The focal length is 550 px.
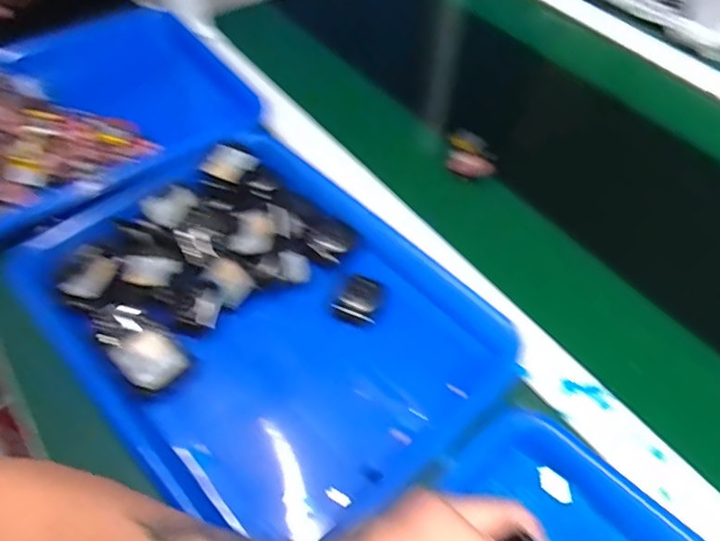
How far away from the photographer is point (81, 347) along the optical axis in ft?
1.337

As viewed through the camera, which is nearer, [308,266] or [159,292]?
[159,292]

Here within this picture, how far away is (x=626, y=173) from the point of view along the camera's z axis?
2.885ft

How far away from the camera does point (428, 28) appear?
2.921 ft

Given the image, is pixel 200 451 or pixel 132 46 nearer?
pixel 200 451

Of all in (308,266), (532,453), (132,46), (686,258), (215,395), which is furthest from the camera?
(686,258)

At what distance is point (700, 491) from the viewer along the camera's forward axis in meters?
0.362

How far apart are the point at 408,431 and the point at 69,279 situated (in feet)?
0.941

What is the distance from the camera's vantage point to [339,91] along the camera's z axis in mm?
922

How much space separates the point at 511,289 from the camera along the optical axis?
3.159 ft

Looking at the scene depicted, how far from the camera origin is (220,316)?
0.418m

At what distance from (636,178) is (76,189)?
0.793 metres

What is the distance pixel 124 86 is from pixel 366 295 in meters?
0.453

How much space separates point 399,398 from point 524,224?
24.79 inches

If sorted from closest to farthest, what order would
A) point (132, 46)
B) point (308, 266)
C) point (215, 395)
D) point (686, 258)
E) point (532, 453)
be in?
point (532, 453), point (215, 395), point (308, 266), point (132, 46), point (686, 258)

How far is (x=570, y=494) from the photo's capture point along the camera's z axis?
0.341m

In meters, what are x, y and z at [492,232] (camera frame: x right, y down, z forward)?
(0.229, -0.065, 0.956)

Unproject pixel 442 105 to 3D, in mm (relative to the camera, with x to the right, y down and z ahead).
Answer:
(144, -287, 972)

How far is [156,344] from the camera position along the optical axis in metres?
0.395

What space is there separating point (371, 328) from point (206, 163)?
0.706 ft

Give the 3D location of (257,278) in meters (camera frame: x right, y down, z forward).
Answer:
(-0.080, 0.006, 0.435)

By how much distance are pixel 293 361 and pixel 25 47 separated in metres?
0.495

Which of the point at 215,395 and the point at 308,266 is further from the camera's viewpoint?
the point at 308,266
